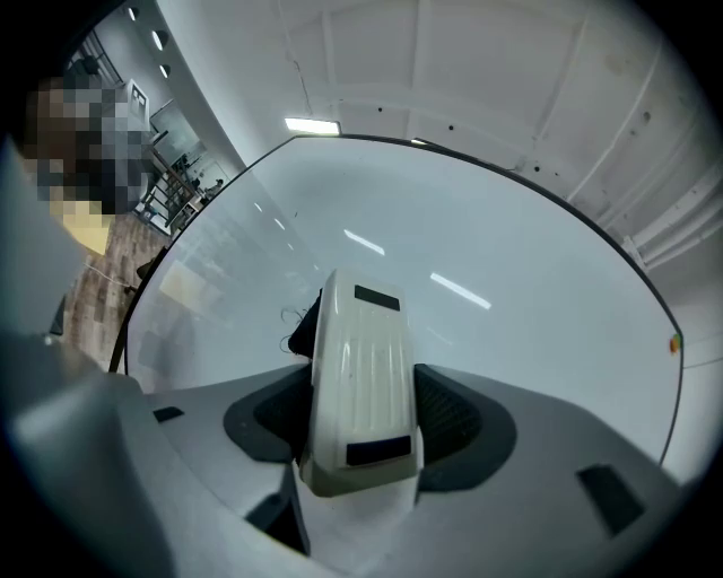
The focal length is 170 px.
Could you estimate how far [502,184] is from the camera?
19.9cm

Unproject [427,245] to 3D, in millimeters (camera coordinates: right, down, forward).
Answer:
(67, -40, 175)

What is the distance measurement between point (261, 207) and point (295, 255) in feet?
0.574

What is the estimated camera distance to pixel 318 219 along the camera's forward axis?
0.743 ft

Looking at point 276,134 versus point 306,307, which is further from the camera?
point 276,134

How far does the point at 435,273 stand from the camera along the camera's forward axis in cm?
15.9

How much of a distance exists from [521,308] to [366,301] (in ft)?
0.495

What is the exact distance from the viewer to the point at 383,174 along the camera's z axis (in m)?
0.249

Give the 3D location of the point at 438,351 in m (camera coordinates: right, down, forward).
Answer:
(0.061, 0.057, 0.129)

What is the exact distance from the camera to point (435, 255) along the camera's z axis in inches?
6.60

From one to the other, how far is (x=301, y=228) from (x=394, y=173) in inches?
6.76

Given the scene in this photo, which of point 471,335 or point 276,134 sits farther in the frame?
point 276,134

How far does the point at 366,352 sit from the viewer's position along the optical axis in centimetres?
7.8

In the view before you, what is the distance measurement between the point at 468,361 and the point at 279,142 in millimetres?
4919

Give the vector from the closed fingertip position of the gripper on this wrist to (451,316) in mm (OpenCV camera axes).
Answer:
(83, -23, 32)

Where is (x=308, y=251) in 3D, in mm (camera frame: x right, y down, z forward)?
(-69, -39, 202)

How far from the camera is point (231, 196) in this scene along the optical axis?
0.355m

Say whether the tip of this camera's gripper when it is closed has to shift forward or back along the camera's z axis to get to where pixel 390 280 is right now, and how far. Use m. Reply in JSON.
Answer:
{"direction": "forward", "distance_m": 0.058}

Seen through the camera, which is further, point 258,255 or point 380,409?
point 258,255

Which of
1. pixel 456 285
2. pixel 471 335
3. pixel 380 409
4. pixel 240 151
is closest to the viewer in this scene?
pixel 380 409

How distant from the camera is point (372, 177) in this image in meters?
0.249

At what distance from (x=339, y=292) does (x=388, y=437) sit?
0.241ft

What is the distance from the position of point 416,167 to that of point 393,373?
0.297 meters

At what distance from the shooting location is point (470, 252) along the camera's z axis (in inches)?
6.36

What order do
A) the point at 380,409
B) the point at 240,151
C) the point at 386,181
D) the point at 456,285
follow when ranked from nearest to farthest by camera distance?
the point at 380,409
the point at 456,285
the point at 386,181
the point at 240,151

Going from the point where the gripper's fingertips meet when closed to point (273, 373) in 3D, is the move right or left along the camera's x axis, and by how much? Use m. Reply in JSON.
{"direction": "left", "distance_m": 0.035}

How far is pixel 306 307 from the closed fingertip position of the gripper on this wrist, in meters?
0.086
